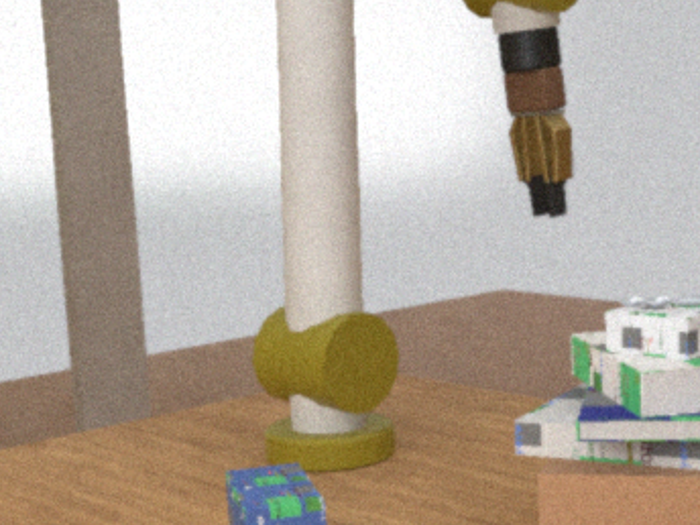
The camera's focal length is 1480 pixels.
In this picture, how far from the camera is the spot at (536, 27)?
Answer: 1.75 m.
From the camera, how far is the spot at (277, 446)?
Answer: 1.55 m.
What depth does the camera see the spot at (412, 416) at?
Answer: 1.77 m.
